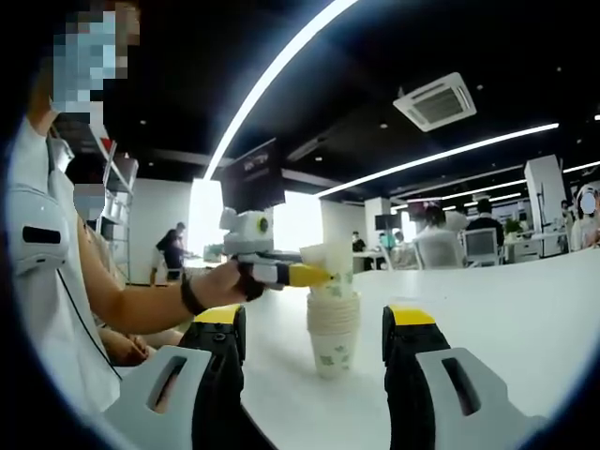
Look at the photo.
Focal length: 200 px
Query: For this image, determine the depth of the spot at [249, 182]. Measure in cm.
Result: approximately 116.0 centimeters
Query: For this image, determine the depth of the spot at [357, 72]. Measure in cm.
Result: approximately 207.1 centimeters
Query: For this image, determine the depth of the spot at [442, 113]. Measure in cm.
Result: approximately 191.3 centimeters
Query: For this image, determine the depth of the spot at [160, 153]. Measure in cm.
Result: approximately 310.0 centimeters
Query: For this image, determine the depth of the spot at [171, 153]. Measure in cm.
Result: approximately 321.6 centimeters
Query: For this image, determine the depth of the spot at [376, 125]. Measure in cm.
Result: approximately 322.5 centimeters
